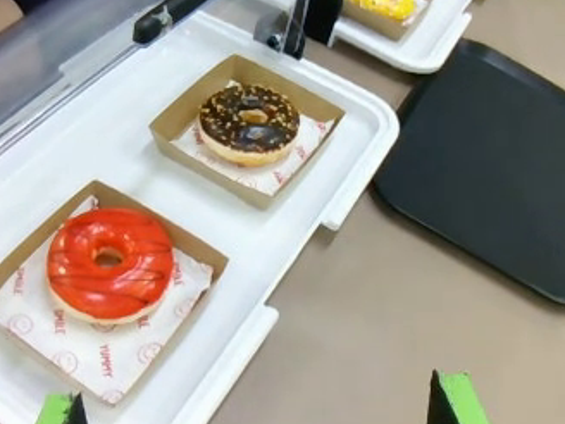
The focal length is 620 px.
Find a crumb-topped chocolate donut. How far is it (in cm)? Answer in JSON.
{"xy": [248, 123], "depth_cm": 56.3}
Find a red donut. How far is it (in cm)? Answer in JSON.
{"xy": [111, 254], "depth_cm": 45.4}
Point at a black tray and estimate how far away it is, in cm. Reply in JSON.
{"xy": [502, 162], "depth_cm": 62.8}
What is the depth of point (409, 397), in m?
0.456
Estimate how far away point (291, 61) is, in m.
0.632
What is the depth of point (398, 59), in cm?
67.2
